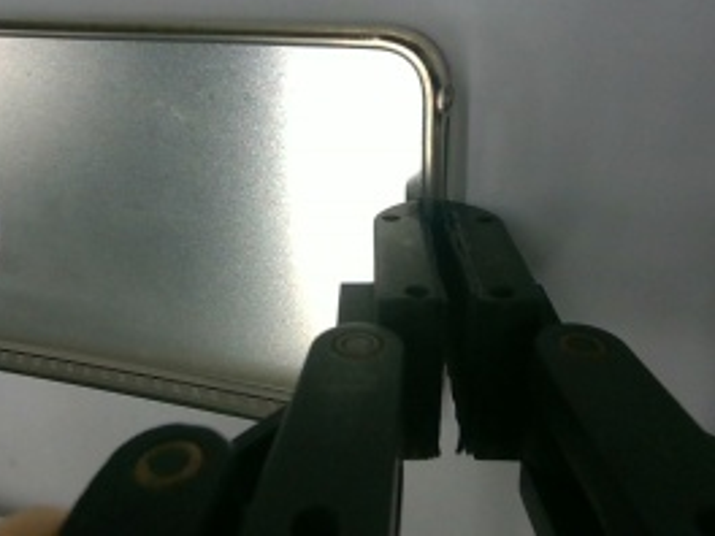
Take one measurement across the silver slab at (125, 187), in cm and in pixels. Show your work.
Physical span ≈ 7.6 cm
Edges: (121, 388), (129, 31)
Span in pixels = √((129 - 121)² + (388 - 31)²) = 357 px
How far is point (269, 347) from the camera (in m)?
0.11
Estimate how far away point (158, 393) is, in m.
0.12
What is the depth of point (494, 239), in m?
0.09
